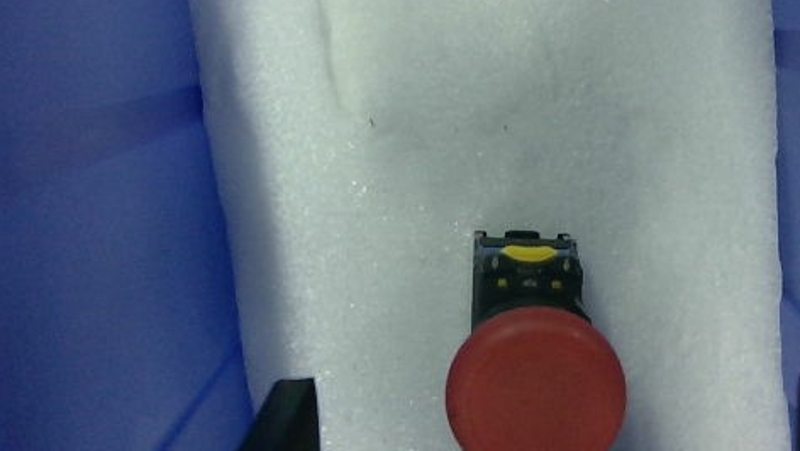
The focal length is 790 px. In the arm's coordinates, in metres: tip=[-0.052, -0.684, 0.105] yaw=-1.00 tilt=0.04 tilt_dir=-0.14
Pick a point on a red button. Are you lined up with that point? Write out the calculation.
Red button: at (536, 385)
Going straight down, the gripper lands at: (549, 384)
Error right in the image ≈ -0.003 m
Error up in the image ≈ -0.001 m
Image right, in the arm's axes = (cos(yaw), sin(yaw)) = (cos(-1.00), sin(-1.00)) = (0.540, -0.841)
Image up, in the arm's axes = (-sin(yaw), cos(yaw)) = (0.841, 0.540)
Move = error right · image right + error up · image up = -0.003 · (0.540, -0.841) + (-0.001) · (0.841, 0.540) = (-0.002, 0.002) m
Goal = tip + move = (-0.052, -0.684) + (-0.002, 0.002) = (-0.054, -0.682) m
Length of the move = √((-0.002)² + 0.002²) = 0.003 m
Lined up (within 0.02 m)? 0.003 < 0.02, so yes
